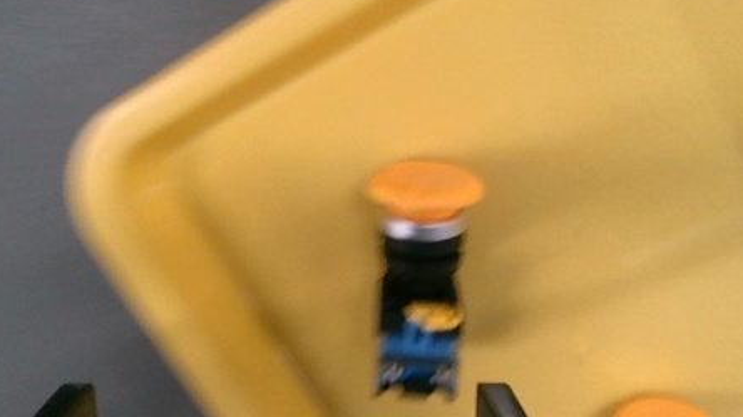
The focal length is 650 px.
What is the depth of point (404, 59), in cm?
23.1
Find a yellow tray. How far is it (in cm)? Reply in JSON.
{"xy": [606, 29], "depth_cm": 21.9}
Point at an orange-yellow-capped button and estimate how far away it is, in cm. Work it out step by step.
Position in the image: (420, 191)
Opposite edges: (367, 192), (482, 192)
Size in the image = 482 - 367 = 115 px
Physical size ≈ 3.9 cm
Depth = focal length * physical size / size in the image = 650 * 3.9 / 115 = 22.0 cm
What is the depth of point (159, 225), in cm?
24.3
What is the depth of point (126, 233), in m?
0.231
